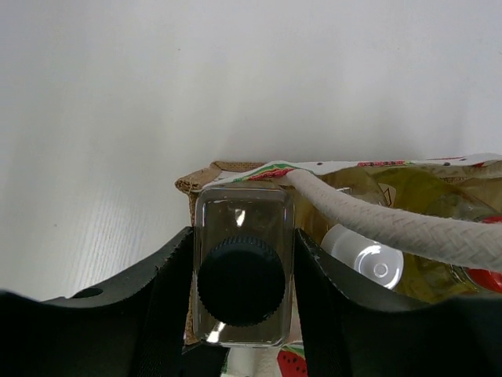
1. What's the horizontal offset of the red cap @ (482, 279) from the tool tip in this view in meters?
Right: 0.088 m.
